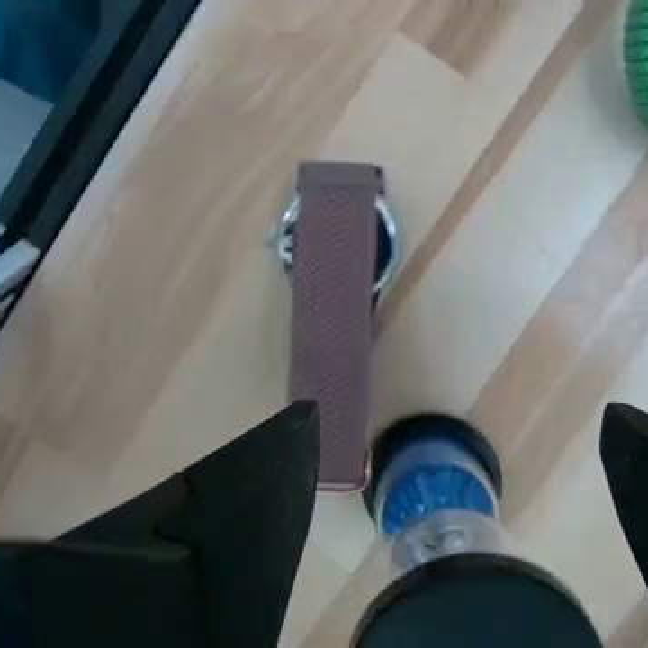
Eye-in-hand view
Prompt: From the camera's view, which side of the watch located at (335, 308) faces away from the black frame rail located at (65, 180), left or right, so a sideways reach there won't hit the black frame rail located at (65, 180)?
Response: Right.

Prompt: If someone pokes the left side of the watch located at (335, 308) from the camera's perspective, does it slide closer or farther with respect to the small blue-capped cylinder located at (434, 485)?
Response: Closer.

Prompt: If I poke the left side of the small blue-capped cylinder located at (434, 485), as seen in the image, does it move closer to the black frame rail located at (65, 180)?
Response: No.

